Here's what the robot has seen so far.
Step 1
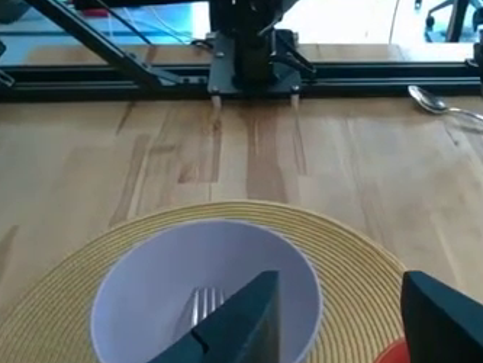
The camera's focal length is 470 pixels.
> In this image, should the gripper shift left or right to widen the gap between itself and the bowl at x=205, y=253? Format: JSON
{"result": "right"}
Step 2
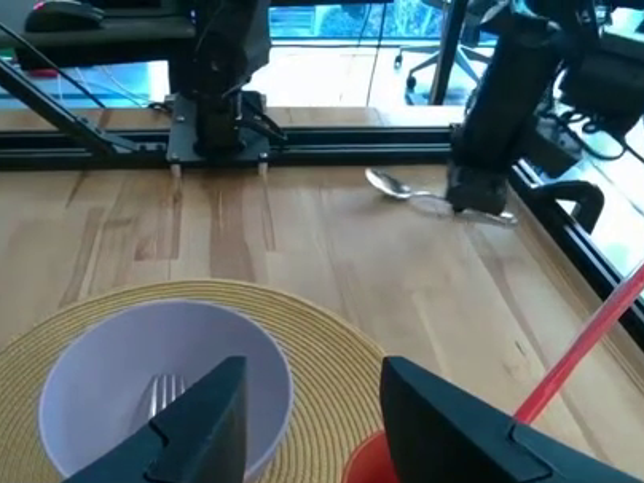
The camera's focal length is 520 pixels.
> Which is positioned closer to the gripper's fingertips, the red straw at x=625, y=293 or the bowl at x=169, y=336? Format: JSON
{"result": "red straw"}
